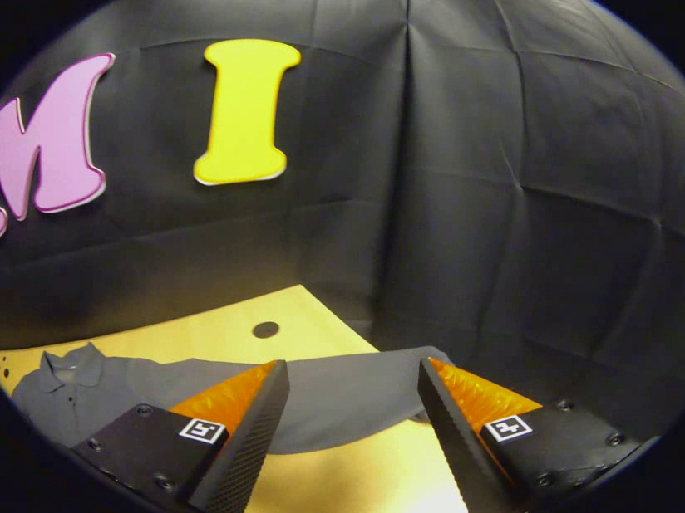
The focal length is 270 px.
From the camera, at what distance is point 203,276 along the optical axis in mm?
476

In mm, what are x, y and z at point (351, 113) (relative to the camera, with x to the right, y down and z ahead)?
(18, -356, 508)

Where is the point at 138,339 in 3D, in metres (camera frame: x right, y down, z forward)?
(-0.412, 0.192, 0.397)

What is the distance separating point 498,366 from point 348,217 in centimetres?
58.8

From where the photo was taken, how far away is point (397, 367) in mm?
339

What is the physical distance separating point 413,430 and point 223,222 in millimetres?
482

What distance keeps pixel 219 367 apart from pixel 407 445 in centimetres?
28.9

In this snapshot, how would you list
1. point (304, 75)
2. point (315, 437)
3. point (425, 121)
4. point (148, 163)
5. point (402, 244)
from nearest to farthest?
point (315, 437)
point (148, 163)
point (304, 75)
point (425, 121)
point (402, 244)

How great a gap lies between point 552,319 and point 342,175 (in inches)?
24.29

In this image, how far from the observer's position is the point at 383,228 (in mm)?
672

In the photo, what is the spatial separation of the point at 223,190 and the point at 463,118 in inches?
20.83

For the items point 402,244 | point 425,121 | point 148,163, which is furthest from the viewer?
point 402,244

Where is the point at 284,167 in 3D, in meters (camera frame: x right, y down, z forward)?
(-0.112, -0.195, 0.480)

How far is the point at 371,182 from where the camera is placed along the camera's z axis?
2.023 ft

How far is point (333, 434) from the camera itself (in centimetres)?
24.5

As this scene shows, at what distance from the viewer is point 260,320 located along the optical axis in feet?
1.659

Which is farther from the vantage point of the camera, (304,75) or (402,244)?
(402,244)

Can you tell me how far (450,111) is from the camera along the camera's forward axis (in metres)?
0.484

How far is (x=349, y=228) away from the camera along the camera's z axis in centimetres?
64.3

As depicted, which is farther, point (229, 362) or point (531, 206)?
point (531, 206)

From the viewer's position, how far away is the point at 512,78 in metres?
0.372

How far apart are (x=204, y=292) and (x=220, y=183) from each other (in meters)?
0.251

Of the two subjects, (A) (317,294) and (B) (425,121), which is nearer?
(B) (425,121)
